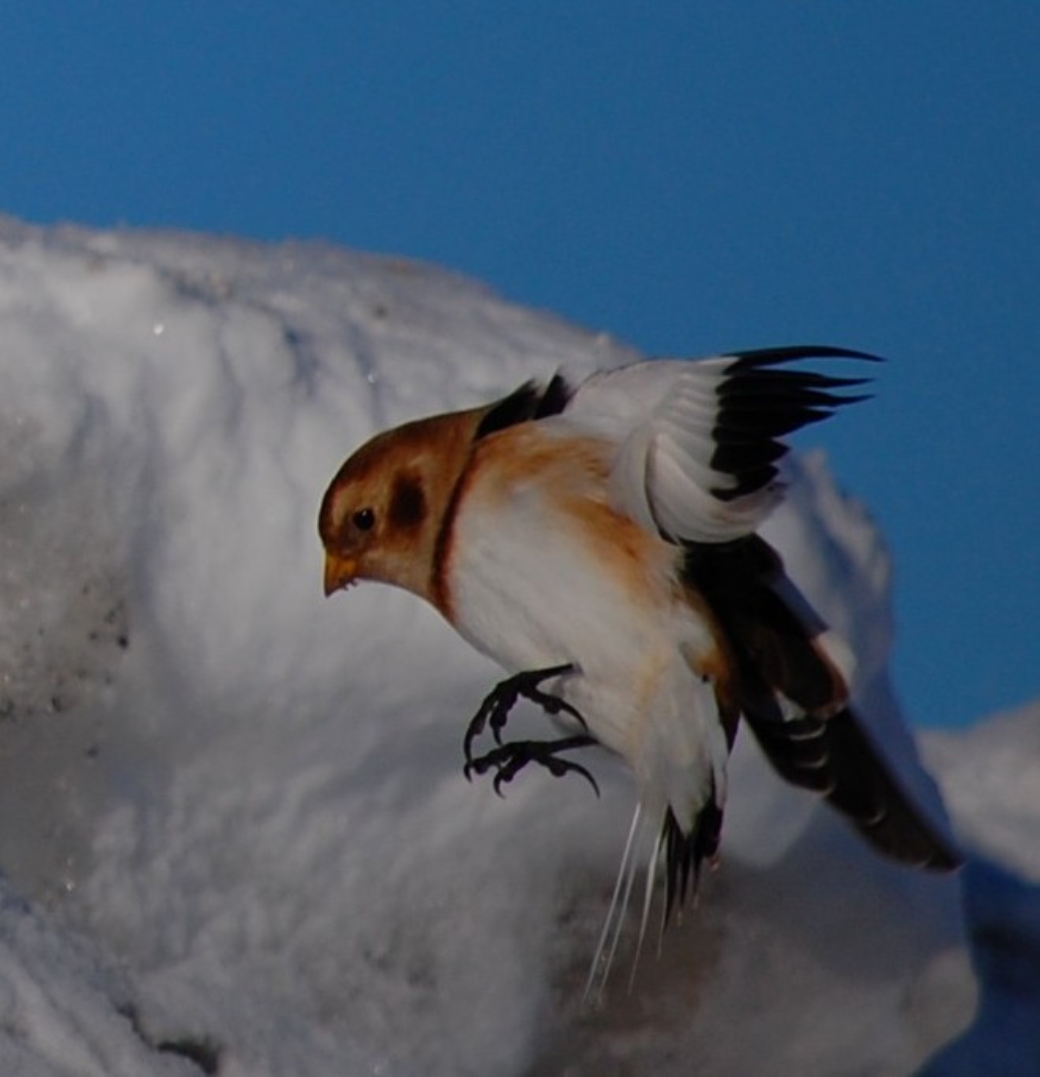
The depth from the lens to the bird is 764 mm.
